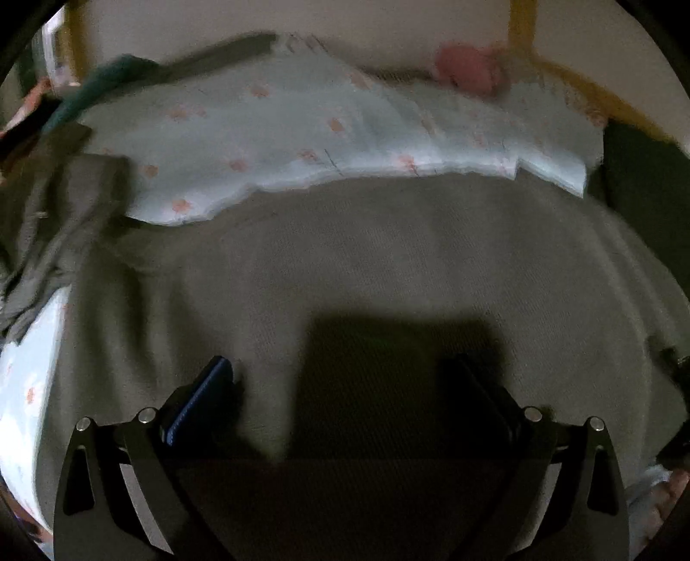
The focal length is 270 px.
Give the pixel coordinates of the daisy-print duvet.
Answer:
[302,130]

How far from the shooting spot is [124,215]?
0.834ft

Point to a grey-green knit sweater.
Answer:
(388, 259)

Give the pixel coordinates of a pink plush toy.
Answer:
(466, 71)
